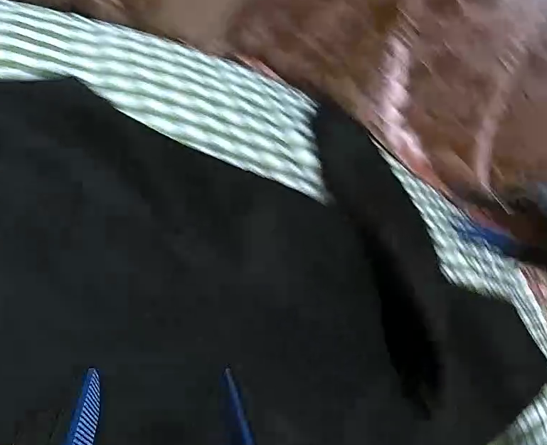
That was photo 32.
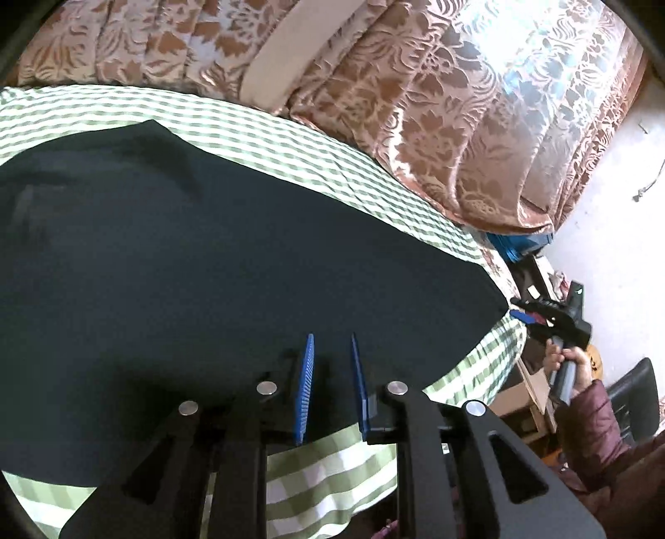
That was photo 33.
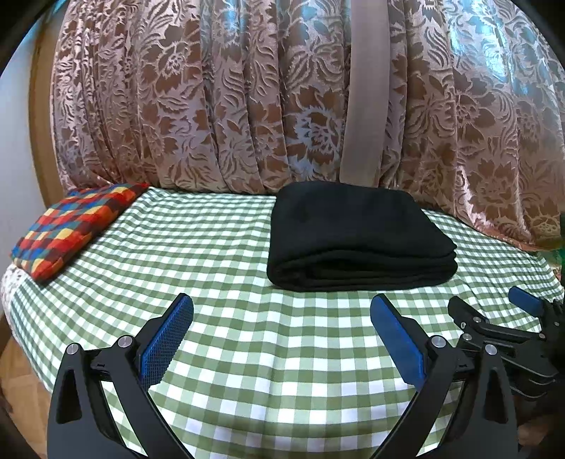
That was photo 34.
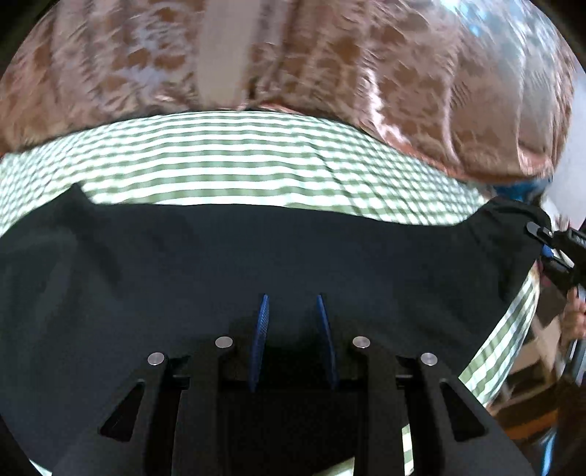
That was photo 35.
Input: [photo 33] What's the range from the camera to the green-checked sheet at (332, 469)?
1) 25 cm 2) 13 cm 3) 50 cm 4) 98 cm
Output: 2) 13 cm
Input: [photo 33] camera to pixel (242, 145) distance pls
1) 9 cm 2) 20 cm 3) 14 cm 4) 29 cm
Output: 4) 29 cm
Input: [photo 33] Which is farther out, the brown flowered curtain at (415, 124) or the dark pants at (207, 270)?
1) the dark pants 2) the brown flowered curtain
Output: 2) the brown flowered curtain
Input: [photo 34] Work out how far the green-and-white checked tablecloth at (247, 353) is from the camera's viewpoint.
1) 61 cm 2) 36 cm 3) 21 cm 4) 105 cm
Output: 3) 21 cm
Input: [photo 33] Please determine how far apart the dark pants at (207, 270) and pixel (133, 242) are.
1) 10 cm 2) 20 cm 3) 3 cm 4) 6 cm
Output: 4) 6 cm
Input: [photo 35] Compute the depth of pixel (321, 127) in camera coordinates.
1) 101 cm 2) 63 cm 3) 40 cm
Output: 3) 40 cm
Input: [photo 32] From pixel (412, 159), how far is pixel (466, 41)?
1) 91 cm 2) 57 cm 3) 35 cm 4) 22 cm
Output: 4) 22 cm
